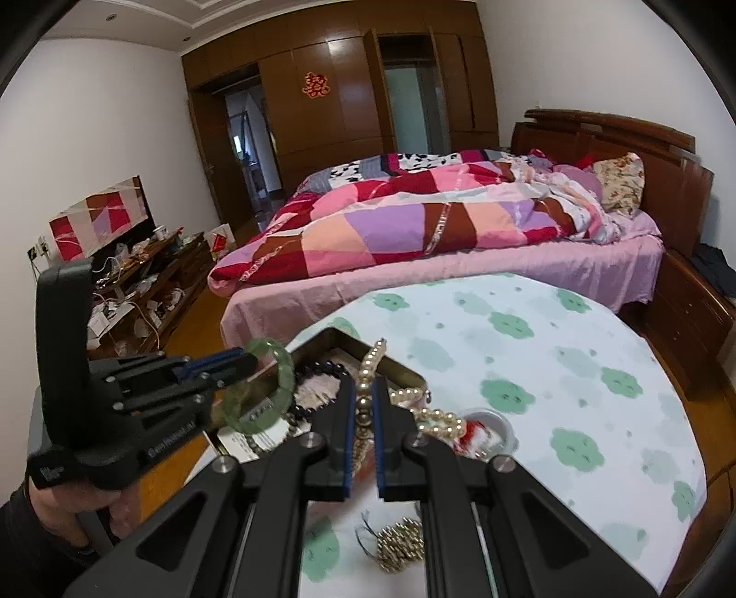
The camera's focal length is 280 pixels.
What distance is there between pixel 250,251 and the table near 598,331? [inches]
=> 39.8 in
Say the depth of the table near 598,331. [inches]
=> 11.7 in
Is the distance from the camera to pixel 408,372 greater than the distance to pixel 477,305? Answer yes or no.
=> no
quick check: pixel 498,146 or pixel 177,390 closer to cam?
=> pixel 177,390
